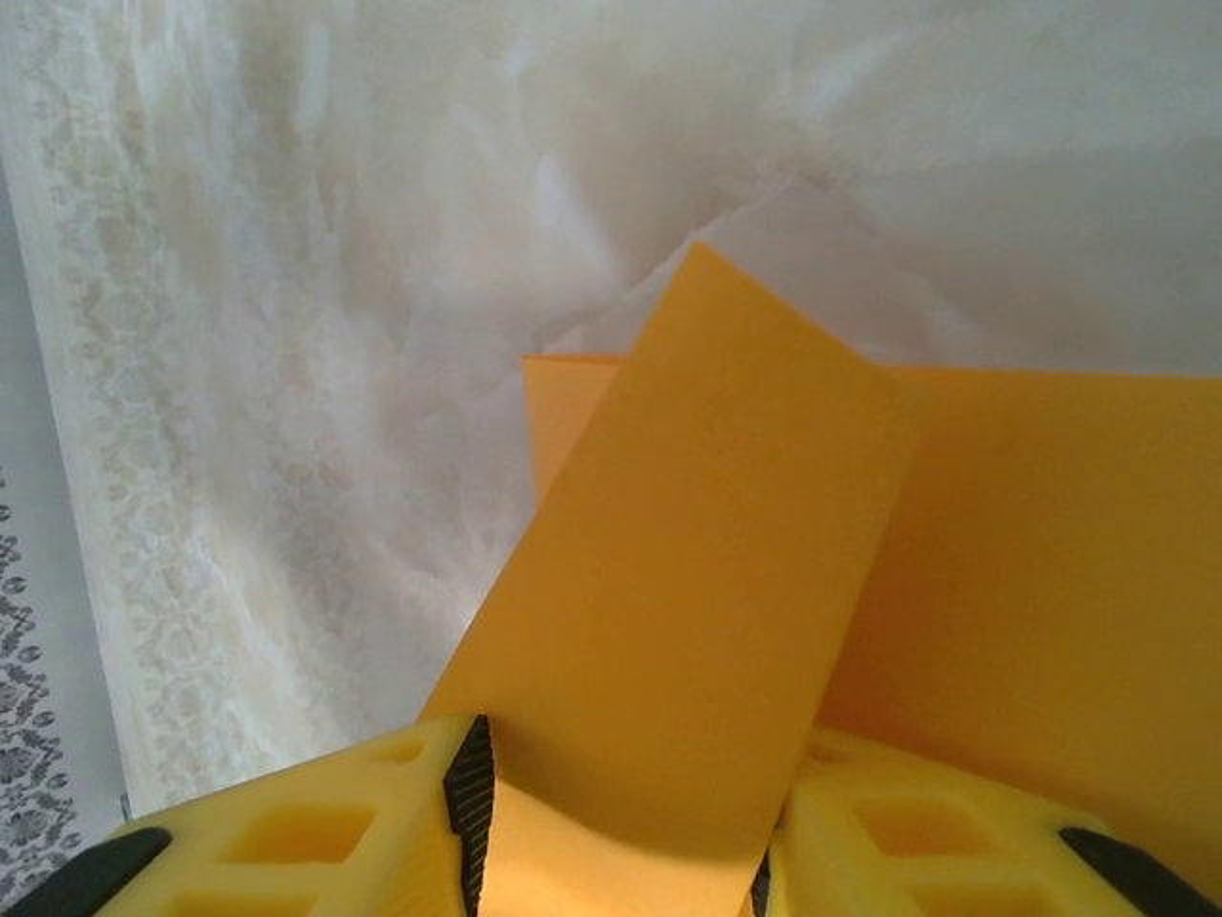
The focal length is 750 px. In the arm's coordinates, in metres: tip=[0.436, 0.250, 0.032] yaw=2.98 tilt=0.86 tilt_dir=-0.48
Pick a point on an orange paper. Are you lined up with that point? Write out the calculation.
Orange paper: at (646, 654)
Where the gripper would land if lowered straight down: (616, 750)
Error right in the picture ≈ 0.011 m
Error up in the picture ≈ 0.019 m
Picture right, in the arm's axes = (cos(yaw), sin(yaw)) = (cos(2.98), sin(2.98)) = (-0.987, 0.161)
Picture up, in the arm's axes = (-sin(yaw), cos(yaw)) = (-0.161, -0.987)
Move = error right × picture right + error up × picture up = 0.011 × (-0.987, 0.161) + 0.019 × (-0.161, -0.987) = (-0.014, -0.017) m
Goal = tip + move = (0.436, 0.250) + (-0.014, -0.017) = (0.422, 0.233) m
Length of the move = √((-0.014)² + (-0.017)²) = 0.022 m
Lined up (within 0.02 m)? 0.022 ≥ 0.02, so no
